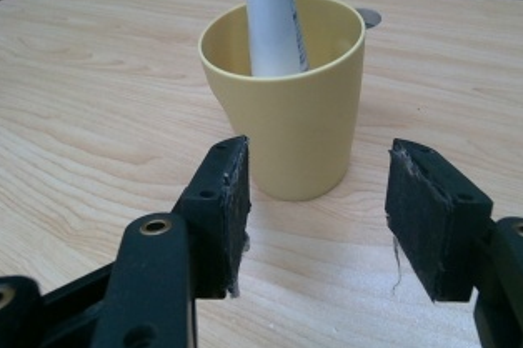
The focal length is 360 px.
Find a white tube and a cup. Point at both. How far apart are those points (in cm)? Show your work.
White tube: at (275, 42), depth: about 16.9 cm
Cup: at (293, 110), depth: about 16.9 cm
Offset in the image plane: about 3.3 cm
Depth offset = 16.9 - 16.9 = 0.0 cm
Distance = sqrt(offset in the image plane^2 + depth offset^2) = sqrt(3.3^2 + 0.0^2) = 3.3 cm
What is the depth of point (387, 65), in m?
0.326
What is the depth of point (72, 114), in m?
0.330
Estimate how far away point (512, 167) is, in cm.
23.3
